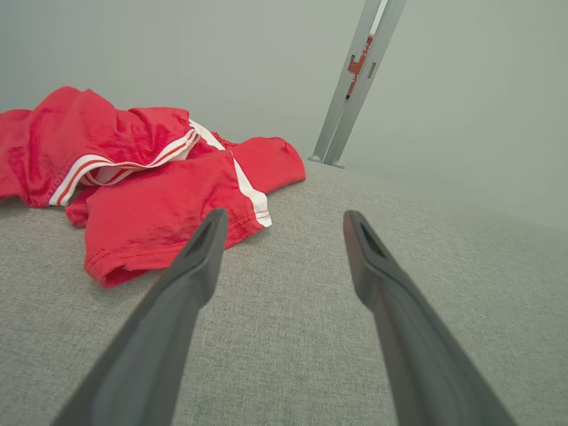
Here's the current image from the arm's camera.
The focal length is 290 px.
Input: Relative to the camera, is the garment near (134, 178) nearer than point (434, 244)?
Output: Yes.
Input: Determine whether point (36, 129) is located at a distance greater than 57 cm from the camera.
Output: No.
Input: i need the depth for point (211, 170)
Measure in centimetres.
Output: 26.7 cm, roughly.
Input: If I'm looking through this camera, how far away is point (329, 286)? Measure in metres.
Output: Looks like 0.249 m.
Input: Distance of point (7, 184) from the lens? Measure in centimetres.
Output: The camera is 21.7 cm from point (7, 184).
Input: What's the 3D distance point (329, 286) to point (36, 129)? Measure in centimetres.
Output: approx 30.5 cm
